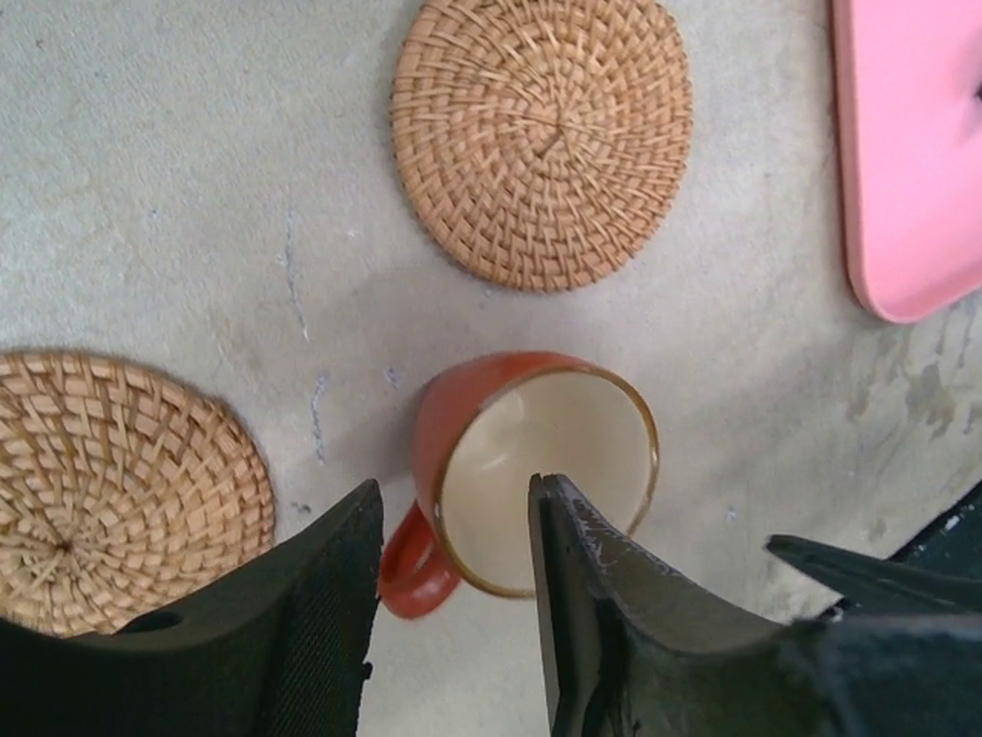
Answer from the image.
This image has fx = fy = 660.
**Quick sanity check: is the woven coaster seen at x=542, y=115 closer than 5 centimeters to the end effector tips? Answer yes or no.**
No

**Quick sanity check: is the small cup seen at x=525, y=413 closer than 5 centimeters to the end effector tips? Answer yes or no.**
Yes

